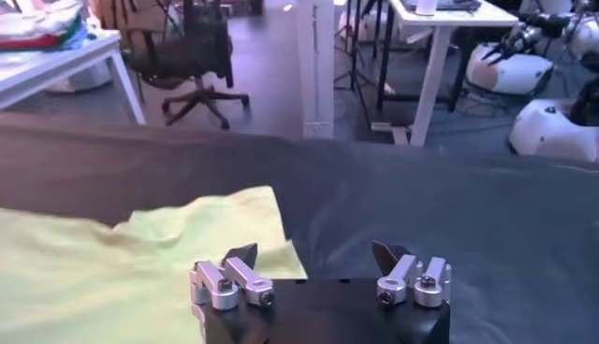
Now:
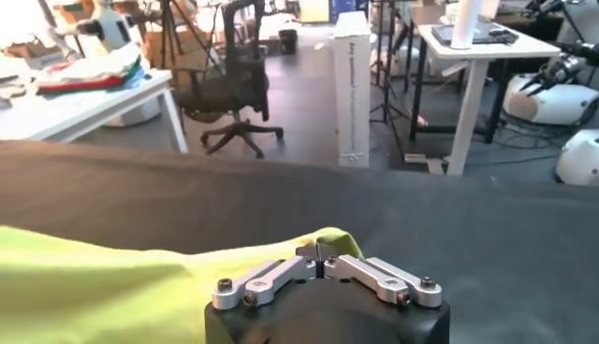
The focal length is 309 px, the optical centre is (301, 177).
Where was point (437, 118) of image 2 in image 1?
[404, 86]
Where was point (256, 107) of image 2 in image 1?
[220, 73]
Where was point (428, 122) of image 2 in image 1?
[395, 91]
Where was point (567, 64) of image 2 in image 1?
[525, 33]
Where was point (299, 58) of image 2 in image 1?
[266, 20]
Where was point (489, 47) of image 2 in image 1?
[453, 14]
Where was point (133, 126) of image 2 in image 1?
[85, 92]
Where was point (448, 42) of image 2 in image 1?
[413, 7]
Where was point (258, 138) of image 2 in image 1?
[223, 106]
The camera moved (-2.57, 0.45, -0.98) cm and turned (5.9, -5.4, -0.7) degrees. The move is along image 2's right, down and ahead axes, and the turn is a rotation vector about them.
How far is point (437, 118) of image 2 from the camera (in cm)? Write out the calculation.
Same point in image 1: (404, 86)
Lens distortion: small
With the camera's turn undone = (404, 86) rotated by (-5.9, 5.4, 0.7) degrees = (435, 118)
Disparity in x = 435 - 437 = -2 px, too small to triangulate
Depth by eye ~ 241.6 cm
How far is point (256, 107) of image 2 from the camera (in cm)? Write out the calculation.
Same point in image 1: (220, 73)
Lens distortion: small
With the camera's turn undone = (220, 73) rotated by (-5.9, 5.4, 0.7) degrees = (253, 108)
Disparity in x = 253 - 256 = -3 px, too small to triangulate
Depth by eye ~ 200.7 cm
